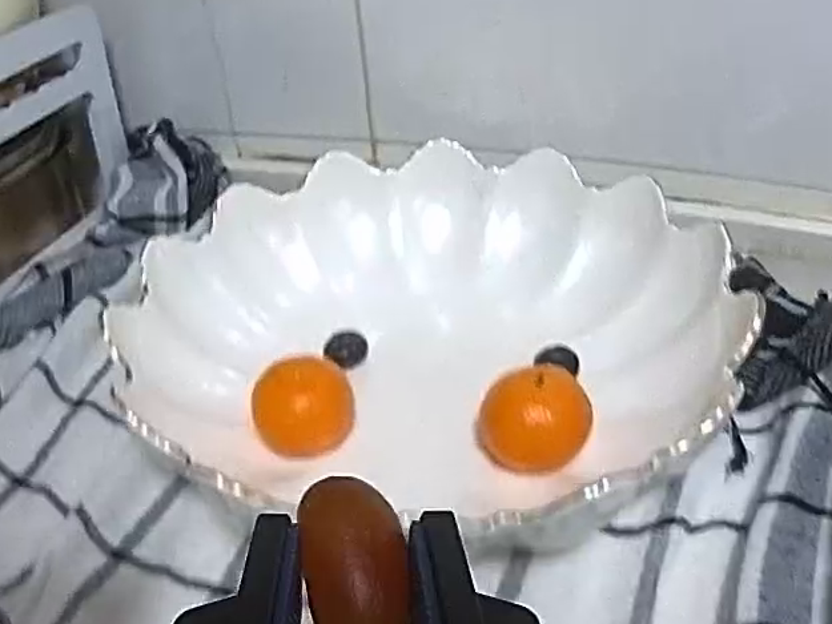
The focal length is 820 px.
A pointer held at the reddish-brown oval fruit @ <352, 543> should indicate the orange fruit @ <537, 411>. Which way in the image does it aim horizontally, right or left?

right

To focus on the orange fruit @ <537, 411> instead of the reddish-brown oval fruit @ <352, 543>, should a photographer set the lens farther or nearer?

farther

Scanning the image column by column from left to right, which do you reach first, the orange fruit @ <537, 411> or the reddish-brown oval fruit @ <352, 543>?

the reddish-brown oval fruit

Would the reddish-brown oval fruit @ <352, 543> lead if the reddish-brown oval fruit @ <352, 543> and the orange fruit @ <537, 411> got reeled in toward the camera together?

yes

